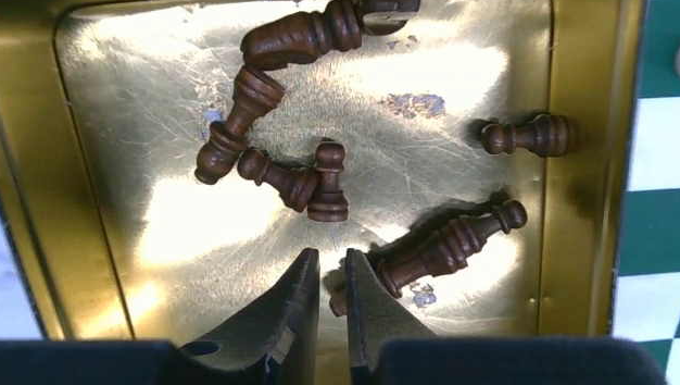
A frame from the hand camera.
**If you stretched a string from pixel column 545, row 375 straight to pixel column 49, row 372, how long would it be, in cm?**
3.5

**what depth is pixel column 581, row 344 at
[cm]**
3.4

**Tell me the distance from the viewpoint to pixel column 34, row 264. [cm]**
13.3

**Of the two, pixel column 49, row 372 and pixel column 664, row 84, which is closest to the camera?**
pixel column 49, row 372

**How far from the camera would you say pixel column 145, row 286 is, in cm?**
18.7

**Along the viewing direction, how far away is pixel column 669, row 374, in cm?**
21.5

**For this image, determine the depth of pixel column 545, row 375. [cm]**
3.2

